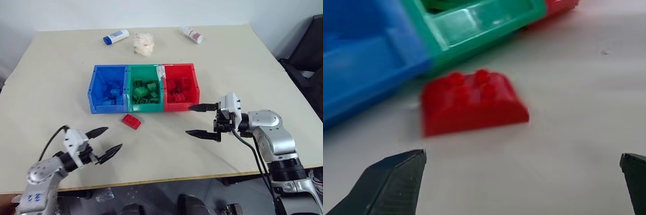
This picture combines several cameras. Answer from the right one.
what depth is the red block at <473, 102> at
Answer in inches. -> 6.6 in
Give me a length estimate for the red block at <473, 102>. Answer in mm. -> 59 mm
